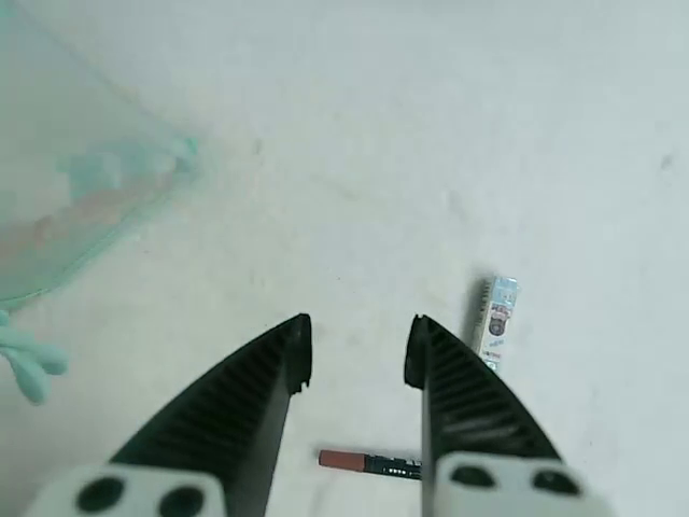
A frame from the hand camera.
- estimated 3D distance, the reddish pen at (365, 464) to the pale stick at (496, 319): 12.9 cm
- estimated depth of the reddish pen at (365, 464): 31.0 cm
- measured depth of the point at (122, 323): 28.3 cm
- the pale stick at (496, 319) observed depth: 33.0 cm
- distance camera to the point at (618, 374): 35.2 cm
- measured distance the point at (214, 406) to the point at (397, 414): 24.3 cm
